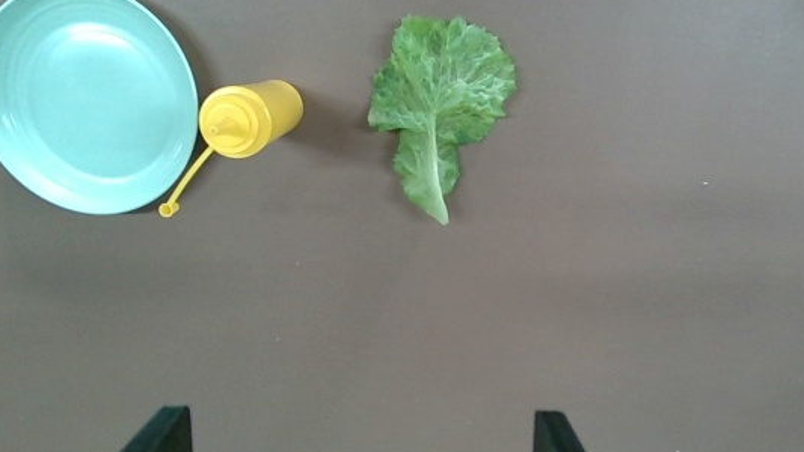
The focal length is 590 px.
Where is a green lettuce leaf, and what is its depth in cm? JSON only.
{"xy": [444, 85], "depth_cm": 49.2}
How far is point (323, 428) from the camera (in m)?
0.606
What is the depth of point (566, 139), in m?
0.518
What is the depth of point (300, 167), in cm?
53.4
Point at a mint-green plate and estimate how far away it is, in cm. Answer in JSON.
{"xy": [86, 97], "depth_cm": 52.0}
